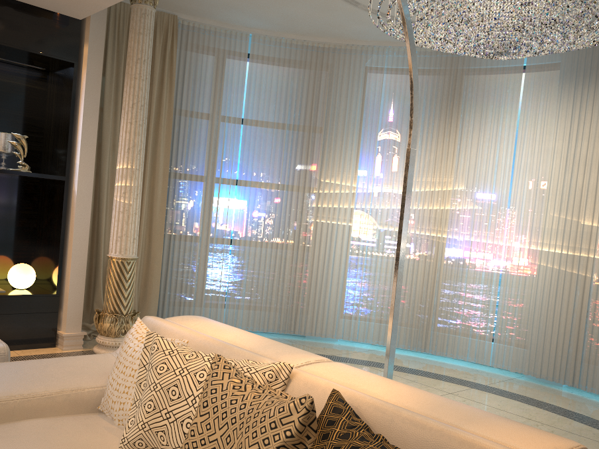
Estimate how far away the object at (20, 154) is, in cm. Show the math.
Edges: (17, 133), (21, 171)
Actual span ≈ 29.9 cm
Span in pixels = sqrt((21 - 17)^2 + (171 - 133)^2) = 38 px
Focal length ≈ 590 px
Depth = focal length * actual span / span in pixels = 590 * 29.9 / 38 = 464.2 cm
